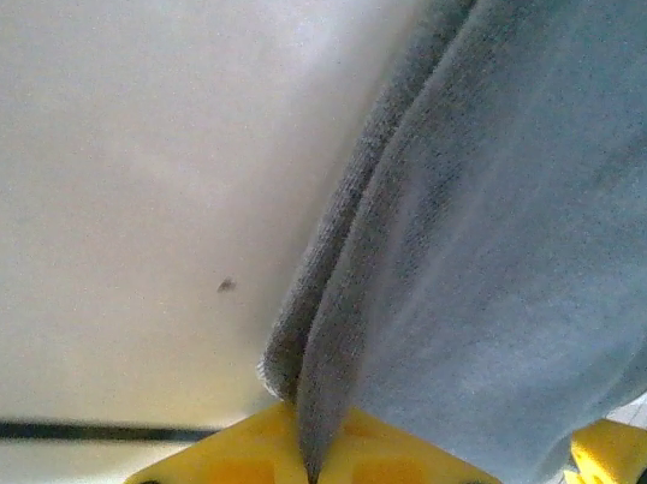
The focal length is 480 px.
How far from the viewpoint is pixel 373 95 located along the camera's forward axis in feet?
0.263

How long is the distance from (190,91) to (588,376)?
18.7 cm

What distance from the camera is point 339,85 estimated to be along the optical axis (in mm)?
74

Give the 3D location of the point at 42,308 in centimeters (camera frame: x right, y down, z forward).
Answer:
(-3.6, 0.9, 5.9)

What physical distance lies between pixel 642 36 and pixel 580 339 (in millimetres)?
96

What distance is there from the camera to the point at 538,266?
0.130m

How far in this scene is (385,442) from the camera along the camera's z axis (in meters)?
0.075

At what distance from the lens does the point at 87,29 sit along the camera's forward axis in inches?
1.99

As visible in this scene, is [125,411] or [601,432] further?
[601,432]

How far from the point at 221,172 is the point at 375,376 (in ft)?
0.206

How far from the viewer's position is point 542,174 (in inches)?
4.47

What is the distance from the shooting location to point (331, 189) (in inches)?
3.25

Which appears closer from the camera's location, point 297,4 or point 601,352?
point 297,4

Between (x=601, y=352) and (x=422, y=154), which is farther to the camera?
(x=601, y=352)

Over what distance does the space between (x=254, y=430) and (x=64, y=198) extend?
4.7 centimetres

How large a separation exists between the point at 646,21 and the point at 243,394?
0.379 ft

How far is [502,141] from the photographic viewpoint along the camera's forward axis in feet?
0.316

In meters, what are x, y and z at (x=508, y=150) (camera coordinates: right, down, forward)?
(0.038, -0.019, 0.100)

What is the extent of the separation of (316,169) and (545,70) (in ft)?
0.169

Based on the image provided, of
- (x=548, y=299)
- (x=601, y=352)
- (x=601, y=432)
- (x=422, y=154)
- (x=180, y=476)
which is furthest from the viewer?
(x=601, y=432)

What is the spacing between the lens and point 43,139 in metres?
0.052

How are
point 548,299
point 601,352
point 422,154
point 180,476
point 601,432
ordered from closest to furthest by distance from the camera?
point 180,476, point 422,154, point 548,299, point 601,352, point 601,432

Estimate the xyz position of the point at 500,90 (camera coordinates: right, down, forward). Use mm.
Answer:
(32, -27, 88)
